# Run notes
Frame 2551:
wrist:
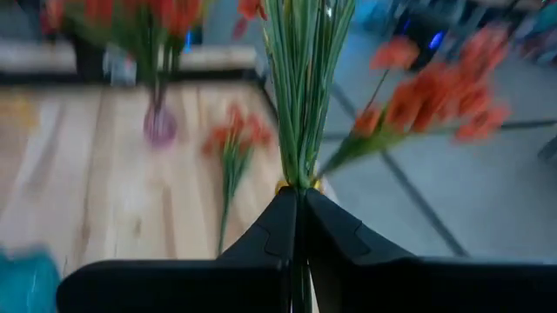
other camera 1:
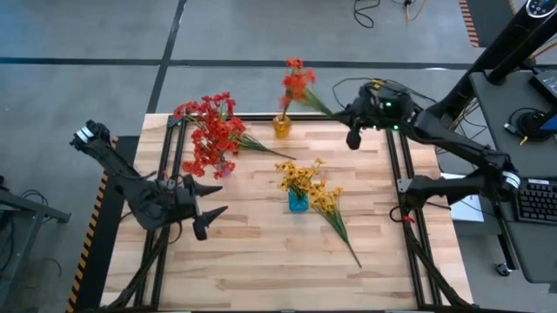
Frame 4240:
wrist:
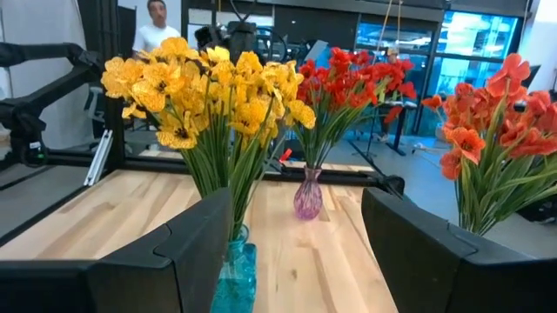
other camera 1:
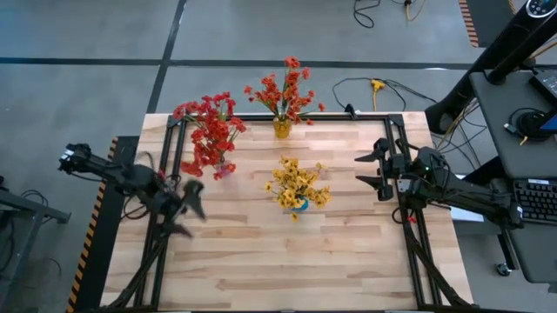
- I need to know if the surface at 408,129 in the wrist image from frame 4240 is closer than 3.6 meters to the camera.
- No.
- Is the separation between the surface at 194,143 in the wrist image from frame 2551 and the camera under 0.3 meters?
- No.
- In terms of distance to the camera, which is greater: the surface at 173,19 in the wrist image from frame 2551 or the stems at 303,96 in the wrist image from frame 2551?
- The surface at 173,19 in the wrist image from frame 2551.
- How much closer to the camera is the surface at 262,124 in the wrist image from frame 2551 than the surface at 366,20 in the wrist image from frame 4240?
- 4.036 meters.
